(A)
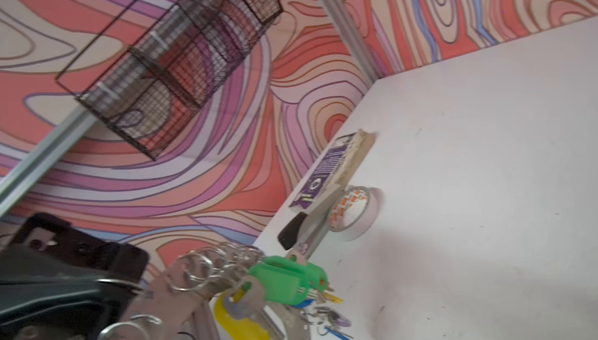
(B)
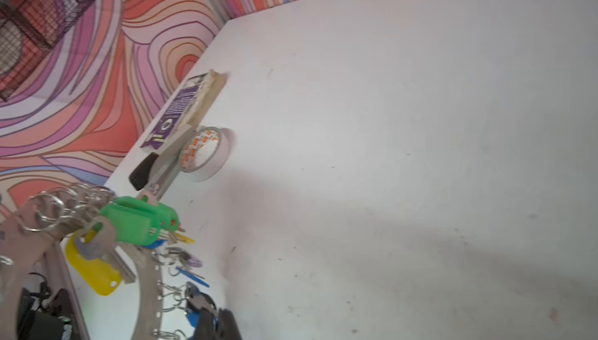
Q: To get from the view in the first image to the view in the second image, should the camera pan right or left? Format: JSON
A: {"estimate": "right"}
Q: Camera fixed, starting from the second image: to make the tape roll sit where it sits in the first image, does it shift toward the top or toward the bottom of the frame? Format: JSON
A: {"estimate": "toward the bottom"}
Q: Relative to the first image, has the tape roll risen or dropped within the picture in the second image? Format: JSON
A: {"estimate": "risen"}
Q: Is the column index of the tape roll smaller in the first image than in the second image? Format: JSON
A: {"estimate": "no"}
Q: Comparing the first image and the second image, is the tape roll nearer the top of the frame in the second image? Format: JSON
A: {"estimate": "yes"}
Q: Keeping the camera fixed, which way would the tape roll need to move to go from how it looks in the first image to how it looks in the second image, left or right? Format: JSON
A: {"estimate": "left"}
